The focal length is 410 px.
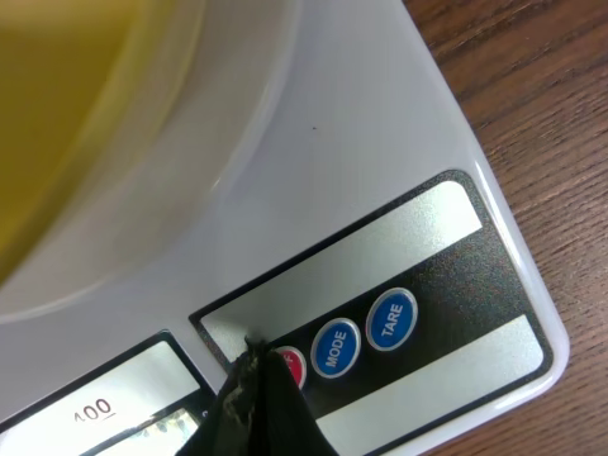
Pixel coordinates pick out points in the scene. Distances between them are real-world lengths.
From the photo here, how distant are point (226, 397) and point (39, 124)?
0.064 m

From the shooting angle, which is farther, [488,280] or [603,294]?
[603,294]

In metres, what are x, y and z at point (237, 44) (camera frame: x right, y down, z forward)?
(-0.013, -0.035, 0.077)

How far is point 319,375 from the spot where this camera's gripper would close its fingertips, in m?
0.013

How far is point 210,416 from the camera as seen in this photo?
0.212ft

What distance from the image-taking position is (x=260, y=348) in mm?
94

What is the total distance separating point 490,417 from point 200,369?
0.072 m

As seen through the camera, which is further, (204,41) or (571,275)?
(571,275)

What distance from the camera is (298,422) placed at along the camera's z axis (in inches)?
2.47

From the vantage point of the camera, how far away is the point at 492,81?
10.8 cm

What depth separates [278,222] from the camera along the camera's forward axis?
88mm

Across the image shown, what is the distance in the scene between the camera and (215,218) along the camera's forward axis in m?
0.087

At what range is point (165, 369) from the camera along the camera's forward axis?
3.69 inches

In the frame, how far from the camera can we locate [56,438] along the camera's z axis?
0.313 feet

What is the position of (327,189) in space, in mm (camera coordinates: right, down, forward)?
(5, -8, 88)

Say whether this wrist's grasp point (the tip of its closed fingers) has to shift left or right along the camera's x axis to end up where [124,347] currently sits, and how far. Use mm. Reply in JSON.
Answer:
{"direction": "left", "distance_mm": 32}

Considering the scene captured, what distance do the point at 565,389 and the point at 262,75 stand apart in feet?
0.378

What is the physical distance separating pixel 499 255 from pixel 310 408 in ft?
0.183

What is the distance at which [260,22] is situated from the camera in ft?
0.251

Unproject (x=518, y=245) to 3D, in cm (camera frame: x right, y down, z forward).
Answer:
(4.7, 0.4, 9.5)

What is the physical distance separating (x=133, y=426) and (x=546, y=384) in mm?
100

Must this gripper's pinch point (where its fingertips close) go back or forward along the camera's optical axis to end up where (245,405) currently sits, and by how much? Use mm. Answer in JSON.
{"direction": "back", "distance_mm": 28}

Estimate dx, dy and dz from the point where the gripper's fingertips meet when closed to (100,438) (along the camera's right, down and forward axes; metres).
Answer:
(-0.041, 0.018, 0.002)

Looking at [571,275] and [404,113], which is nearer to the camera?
[404,113]

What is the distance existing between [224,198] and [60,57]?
0.139 feet
